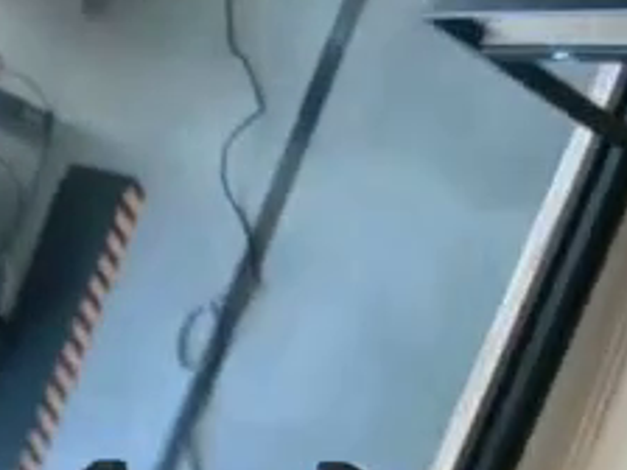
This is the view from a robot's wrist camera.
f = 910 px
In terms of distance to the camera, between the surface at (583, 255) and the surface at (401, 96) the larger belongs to the surface at (401, 96).
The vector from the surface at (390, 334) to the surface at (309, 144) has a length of 54 cm.
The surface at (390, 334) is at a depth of 169 cm.
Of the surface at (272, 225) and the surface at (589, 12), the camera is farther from the surface at (272, 225).
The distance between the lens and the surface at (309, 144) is 205 cm.
